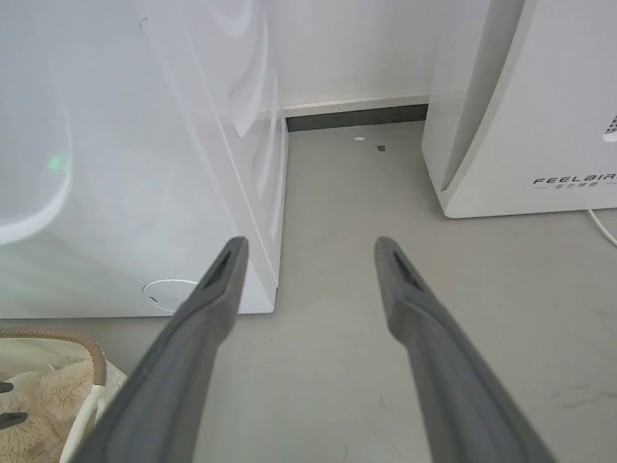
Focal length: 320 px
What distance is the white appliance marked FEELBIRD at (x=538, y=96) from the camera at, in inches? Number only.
14.6
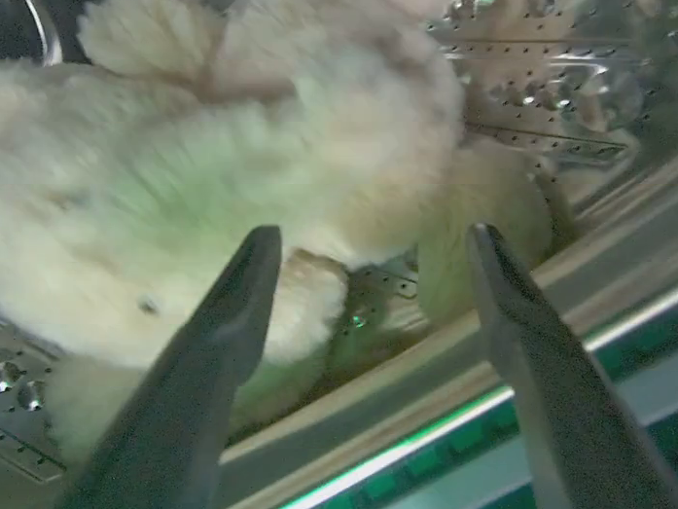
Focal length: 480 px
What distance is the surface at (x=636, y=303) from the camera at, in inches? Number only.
4.2
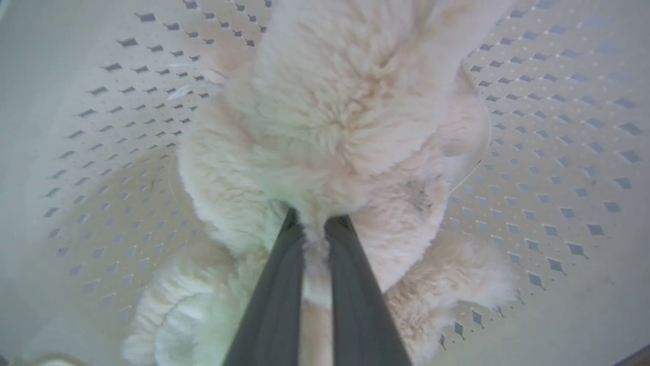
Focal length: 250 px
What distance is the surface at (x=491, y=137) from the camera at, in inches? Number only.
7.4
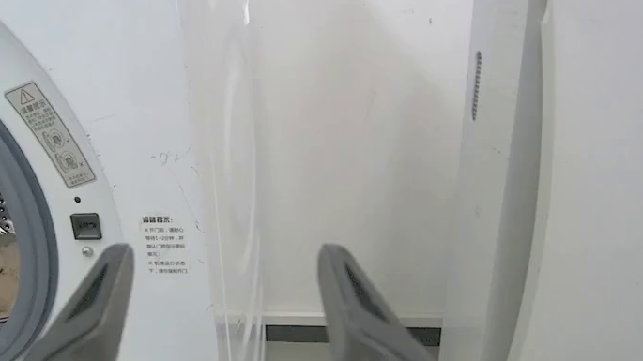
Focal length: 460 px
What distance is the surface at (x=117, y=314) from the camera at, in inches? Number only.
3.4
